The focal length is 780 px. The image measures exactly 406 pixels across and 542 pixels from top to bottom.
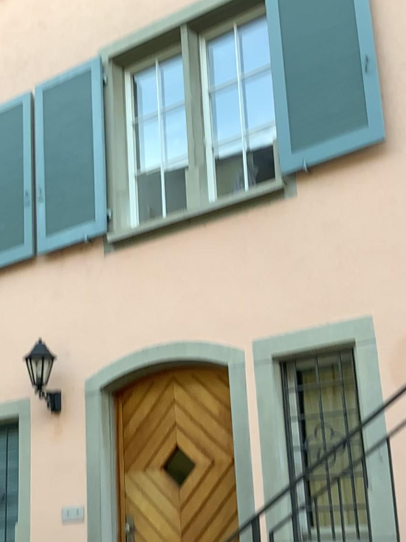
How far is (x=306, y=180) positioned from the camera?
4.96m

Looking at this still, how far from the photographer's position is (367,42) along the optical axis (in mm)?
4901

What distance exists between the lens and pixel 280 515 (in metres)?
4.51

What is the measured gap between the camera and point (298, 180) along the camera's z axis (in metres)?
4.98

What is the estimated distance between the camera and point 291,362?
487cm

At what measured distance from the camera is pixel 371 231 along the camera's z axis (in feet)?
15.3

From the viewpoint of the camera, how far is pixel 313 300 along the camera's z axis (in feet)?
15.6

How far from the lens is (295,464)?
467 cm

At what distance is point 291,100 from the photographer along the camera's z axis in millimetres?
5013

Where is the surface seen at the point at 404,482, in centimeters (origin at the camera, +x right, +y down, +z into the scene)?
(110, 115, 416)
